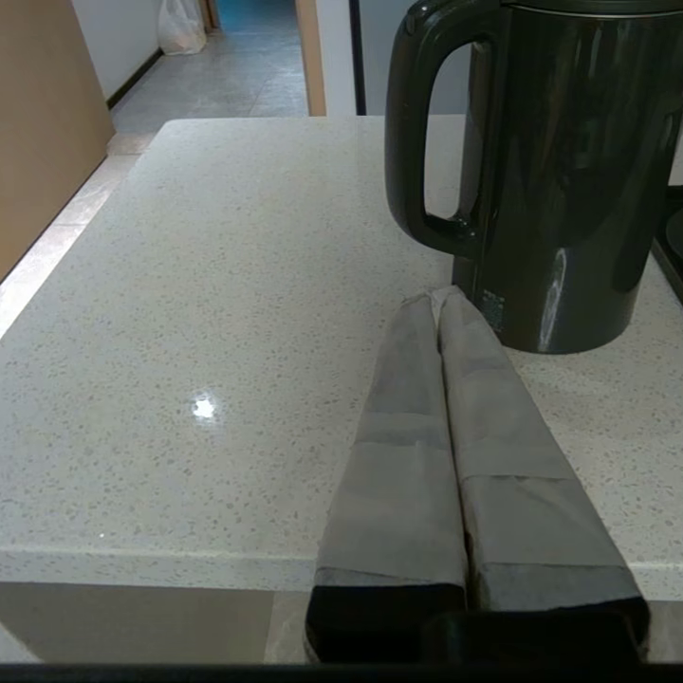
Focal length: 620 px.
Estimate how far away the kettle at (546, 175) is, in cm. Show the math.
Physical size ≈ 17.3 cm
Edge pixels: (384, 171), (668, 178)
Size in the image = √((668 − 384)² + (178 − 171)²) = 284 px
Distance = focal length × physical size / size in the image = 620 × 17.3 / 284 = 37.8 cm
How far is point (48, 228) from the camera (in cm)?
259.2
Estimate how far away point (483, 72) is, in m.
0.358
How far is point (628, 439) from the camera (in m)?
0.393
